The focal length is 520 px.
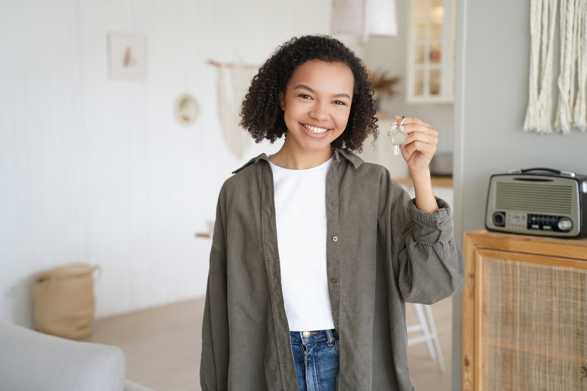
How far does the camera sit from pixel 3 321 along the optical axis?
1.47 m

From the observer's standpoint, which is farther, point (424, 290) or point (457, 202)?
point (457, 202)

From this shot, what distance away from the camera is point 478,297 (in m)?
1.88

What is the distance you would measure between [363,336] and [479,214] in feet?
3.55

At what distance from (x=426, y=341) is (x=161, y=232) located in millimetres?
2510

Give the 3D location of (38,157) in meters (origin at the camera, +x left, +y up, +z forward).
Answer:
(1.91, 0.28, 3.89)

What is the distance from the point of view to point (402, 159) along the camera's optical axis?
572cm

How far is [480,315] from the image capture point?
188 cm

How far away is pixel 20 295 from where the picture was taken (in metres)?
3.82

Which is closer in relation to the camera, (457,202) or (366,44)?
(457,202)

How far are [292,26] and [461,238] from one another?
3918 millimetres

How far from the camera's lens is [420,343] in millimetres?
3723

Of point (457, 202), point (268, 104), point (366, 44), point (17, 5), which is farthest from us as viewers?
point (366, 44)

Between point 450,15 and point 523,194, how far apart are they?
3.80m

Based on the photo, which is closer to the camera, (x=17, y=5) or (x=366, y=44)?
(x=17, y=5)

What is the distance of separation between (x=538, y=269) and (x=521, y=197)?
27 cm

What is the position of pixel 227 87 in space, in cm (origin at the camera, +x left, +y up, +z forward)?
(64, 103, 494)

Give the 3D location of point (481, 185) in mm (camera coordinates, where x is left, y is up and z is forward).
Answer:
(-771, 43, 2125)

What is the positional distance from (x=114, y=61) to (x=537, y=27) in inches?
132

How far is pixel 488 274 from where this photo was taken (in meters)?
1.86

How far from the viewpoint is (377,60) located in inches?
251

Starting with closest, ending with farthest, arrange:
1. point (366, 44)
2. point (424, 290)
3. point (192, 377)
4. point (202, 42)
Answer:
point (424, 290) < point (192, 377) < point (202, 42) < point (366, 44)

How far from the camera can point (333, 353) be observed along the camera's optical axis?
1.30 m
